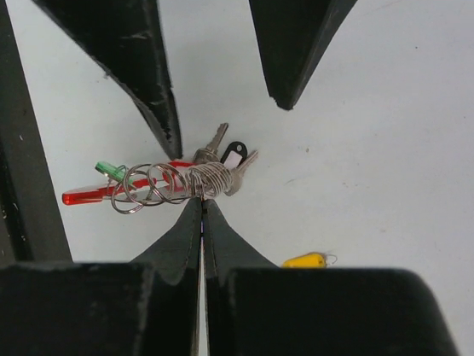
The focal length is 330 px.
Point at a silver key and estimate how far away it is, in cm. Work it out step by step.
Location: (238, 172)
Edges: (227, 195), (249, 155)
Apparent size = √((249 − 227)² + (195 − 155)²) = 46 px
Physical size ≈ 4.5 cm
Distance from the camera = focal length × physical size ÷ apparent size = 330 × 4.5 ÷ 46 = 32.3 cm
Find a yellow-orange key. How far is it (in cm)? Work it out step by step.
Location: (315, 259)
Edges: (286, 260), (326, 260)
Apparent size = 326 − 286 = 40 px
Physical size ≈ 4.3 cm
Distance from the camera = focal length × physical size ÷ apparent size = 330 × 4.3 ÷ 40 = 35.5 cm
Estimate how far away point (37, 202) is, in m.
0.29
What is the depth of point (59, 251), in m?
0.29
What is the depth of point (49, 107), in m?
0.29
